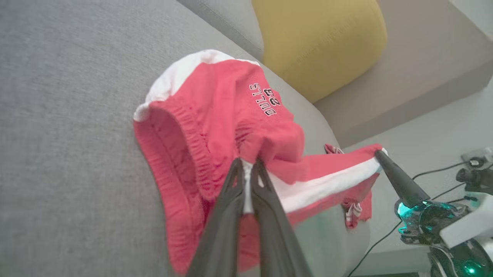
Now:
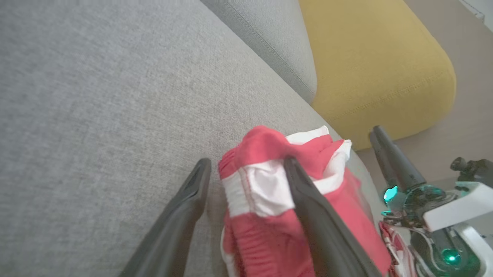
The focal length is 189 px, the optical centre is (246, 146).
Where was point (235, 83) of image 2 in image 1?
[146, 12]
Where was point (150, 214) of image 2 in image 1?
[66, 67]
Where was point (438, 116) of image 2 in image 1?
[374, 54]
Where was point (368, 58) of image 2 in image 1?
[304, 9]
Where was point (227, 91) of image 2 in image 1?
[136, 15]
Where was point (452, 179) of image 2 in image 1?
[395, 109]
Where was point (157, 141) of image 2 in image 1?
[70, 31]
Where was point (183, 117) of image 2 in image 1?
[92, 22]
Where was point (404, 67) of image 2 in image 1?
[334, 11]
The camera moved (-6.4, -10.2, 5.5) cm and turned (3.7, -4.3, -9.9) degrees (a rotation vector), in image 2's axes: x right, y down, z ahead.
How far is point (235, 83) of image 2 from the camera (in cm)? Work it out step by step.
In image 1: (146, 12)
Lens distortion: too large to triangulate
Estimated depth ≈ 18.0 cm
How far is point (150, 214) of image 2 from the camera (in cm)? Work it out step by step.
In image 1: (66, 67)
Lens distortion: too large to triangulate
Estimated depth ≈ 8.8 cm
